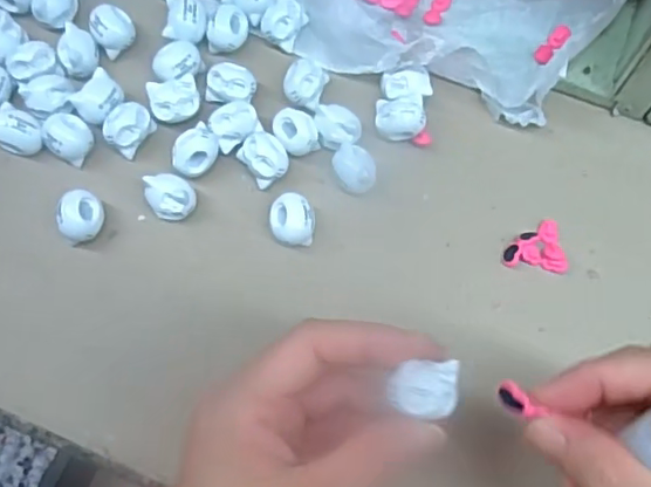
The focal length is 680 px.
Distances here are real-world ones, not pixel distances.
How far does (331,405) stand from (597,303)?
0.163 metres

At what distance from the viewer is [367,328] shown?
233mm

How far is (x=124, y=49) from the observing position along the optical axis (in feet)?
1.232

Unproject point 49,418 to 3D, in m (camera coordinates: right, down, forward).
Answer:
(-0.130, 0.082, 0.320)

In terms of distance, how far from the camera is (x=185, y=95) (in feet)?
1.163

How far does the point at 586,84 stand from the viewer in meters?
0.366

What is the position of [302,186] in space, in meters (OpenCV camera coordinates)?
(-0.012, -0.030, 0.355)

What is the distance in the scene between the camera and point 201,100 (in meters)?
0.364

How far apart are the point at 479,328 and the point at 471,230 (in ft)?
0.168

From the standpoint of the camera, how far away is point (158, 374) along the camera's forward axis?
1.093ft

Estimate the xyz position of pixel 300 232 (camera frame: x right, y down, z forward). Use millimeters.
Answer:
(-12, -5, 335)

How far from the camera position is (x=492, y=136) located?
0.366m

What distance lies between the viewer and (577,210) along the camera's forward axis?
1.168ft

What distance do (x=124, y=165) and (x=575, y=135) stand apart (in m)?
0.244

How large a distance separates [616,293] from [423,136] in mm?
128

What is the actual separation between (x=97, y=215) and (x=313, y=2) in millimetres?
166

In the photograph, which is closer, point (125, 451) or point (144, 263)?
point (125, 451)

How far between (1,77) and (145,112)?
0.078 m

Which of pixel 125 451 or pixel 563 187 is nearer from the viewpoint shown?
pixel 125 451

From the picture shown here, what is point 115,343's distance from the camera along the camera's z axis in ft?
1.105

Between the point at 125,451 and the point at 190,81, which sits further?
the point at 190,81
